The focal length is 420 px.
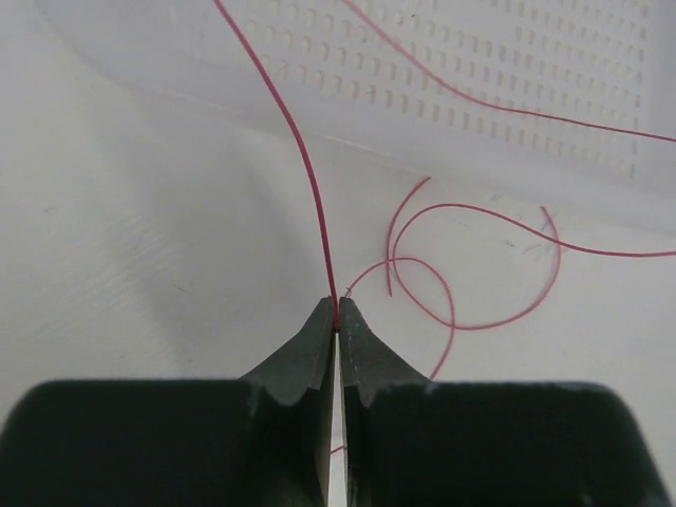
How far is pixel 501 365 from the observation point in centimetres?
23.2

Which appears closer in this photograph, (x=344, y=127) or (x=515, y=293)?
(x=344, y=127)

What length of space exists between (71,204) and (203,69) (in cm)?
8.8

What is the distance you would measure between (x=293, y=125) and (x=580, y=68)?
18.6 centimetres

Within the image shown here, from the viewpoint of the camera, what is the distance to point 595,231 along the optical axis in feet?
0.844

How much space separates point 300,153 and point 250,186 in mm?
30

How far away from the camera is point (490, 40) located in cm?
23.9

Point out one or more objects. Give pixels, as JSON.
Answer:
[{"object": "thin red wire", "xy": [308, 168]}, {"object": "separate red wire", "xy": [315, 190]}]

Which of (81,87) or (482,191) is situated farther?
(482,191)

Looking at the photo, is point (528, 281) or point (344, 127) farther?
point (528, 281)

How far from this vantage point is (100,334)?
0.182m

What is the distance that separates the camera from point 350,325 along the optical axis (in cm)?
11.2

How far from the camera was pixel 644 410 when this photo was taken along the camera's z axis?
0.259 m

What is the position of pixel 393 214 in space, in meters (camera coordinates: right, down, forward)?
(0.029, -0.024, 0.221)

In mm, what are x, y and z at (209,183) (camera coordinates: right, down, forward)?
(-62, -37, 198)

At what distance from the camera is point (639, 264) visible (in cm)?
26.6

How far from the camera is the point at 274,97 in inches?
8.08

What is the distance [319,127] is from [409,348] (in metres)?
0.123
